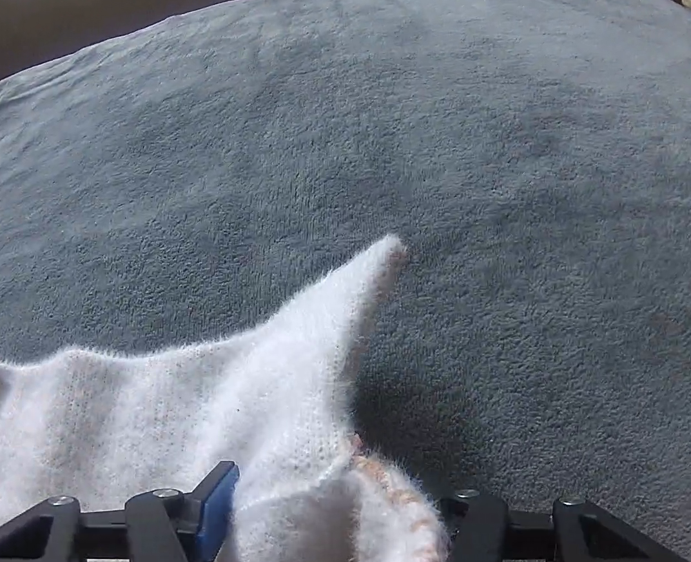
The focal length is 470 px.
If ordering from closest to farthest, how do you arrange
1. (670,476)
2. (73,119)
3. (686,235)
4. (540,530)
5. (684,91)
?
1. (540,530)
2. (670,476)
3. (686,235)
4. (684,91)
5. (73,119)

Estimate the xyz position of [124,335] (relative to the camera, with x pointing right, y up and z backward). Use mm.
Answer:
(-110, -25, -222)

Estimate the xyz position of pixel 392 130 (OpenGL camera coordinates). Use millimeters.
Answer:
(29, 95, -291)

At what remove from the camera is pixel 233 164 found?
0.954 ft

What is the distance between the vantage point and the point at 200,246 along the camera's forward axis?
250mm

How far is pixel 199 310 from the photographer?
0.738ft

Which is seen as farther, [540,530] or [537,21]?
[537,21]

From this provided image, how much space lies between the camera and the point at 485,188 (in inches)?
9.90

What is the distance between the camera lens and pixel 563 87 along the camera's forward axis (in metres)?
0.310

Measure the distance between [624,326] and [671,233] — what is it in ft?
0.256

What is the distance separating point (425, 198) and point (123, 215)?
0.597ft

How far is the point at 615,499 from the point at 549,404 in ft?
0.157

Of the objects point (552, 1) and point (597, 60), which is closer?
point (597, 60)

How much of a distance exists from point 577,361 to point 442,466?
0.075m

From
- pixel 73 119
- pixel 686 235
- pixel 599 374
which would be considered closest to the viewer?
pixel 599 374

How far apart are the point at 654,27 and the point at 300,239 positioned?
1.549 feet

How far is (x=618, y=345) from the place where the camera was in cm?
18.8

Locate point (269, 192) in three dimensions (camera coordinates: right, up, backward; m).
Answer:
(-0.042, 0.051, -0.269)

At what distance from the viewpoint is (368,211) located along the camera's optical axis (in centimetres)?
25.0

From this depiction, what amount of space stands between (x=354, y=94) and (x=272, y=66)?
0.090m

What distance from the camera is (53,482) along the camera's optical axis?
13.0cm

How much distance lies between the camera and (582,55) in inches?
13.46
